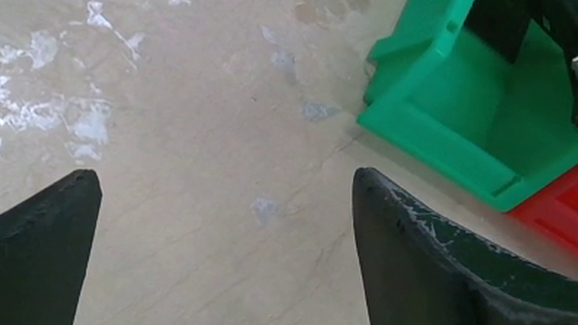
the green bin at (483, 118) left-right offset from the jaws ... Right 171 millimetres
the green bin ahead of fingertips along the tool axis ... 172 millimetres
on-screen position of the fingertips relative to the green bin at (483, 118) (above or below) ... Below
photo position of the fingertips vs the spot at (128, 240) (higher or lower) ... Higher
